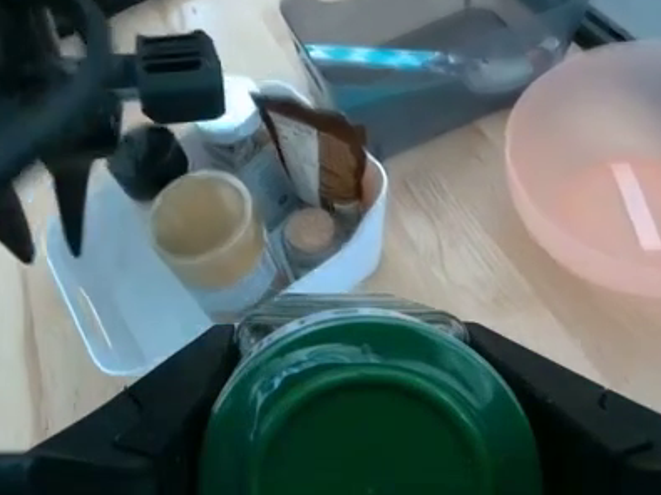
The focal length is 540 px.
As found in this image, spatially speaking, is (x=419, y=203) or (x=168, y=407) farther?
(x=419, y=203)

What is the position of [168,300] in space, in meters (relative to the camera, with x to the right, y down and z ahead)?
(-0.119, 0.038, 0.387)

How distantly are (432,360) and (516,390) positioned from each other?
15 mm

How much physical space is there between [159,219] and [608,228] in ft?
0.922

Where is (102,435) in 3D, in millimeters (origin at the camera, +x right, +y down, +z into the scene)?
(-26, 22, 60)

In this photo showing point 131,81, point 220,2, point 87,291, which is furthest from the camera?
point 220,2

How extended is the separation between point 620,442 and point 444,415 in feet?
0.063

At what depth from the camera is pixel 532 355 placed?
0.300 ft

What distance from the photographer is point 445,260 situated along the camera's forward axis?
372mm

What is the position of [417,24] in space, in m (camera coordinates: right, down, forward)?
(0.078, -0.203, 0.500)

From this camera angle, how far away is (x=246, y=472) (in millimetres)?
67

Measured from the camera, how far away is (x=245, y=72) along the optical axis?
1.679ft

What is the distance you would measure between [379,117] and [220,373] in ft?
1.190

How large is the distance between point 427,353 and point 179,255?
226 mm

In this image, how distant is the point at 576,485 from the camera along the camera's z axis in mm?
67

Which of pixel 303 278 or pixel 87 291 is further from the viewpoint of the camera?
pixel 87 291

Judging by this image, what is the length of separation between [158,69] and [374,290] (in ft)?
0.689

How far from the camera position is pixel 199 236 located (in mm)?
284

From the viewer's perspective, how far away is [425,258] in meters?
0.375

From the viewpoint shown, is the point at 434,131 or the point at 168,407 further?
the point at 434,131

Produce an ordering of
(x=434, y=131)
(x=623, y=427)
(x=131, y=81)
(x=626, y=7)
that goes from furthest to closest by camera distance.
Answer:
(x=626, y=7) > (x=434, y=131) > (x=131, y=81) > (x=623, y=427)

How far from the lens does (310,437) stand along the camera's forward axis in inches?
2.70

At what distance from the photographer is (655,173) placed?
1.242 feet
